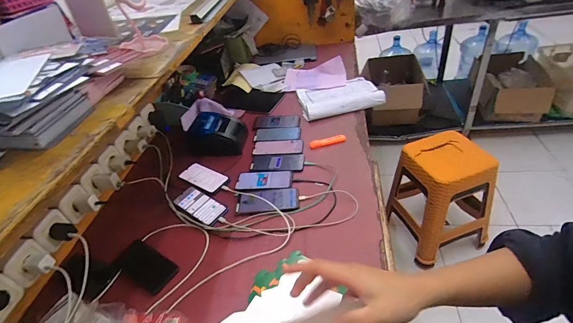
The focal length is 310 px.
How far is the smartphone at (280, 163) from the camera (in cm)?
97.5
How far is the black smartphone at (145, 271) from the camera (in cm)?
74.0
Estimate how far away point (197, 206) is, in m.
0.869
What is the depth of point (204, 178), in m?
0.956
